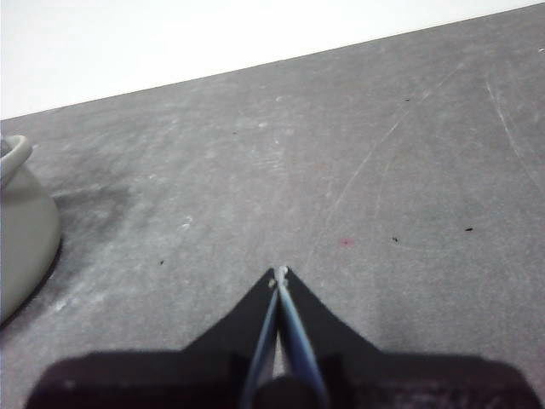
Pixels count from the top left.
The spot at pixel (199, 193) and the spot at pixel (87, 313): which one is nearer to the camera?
spot at pixel (87, 313)

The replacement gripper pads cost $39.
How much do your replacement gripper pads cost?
They cost $39.

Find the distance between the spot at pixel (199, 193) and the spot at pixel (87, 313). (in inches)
6.2

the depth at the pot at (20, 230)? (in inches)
12.0

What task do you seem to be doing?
Unclear; the gripper is just above a tabletop

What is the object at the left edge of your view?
It is a rounded, greyish pot-like container that is only partly in view.

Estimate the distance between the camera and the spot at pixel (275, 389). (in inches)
3.0

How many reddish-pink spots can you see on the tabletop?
There is one reddish-pink spot.

